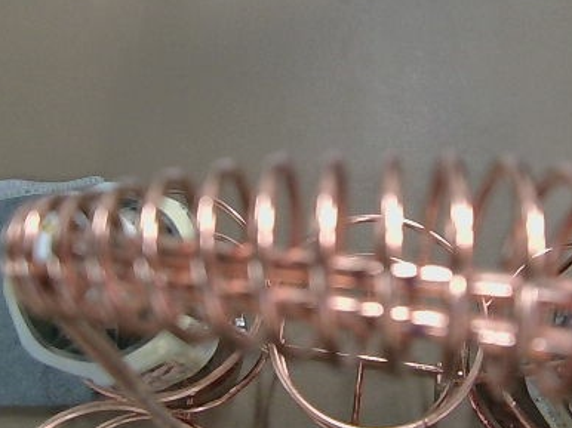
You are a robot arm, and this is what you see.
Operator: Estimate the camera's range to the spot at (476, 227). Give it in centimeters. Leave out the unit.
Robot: 39
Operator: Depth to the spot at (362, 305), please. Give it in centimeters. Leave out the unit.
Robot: 10
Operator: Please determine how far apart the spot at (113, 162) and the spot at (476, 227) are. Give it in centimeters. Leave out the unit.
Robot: 22
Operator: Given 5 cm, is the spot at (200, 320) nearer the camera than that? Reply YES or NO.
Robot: NO
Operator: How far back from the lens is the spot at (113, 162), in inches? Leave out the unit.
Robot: 16
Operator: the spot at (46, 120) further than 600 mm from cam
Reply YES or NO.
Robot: NO
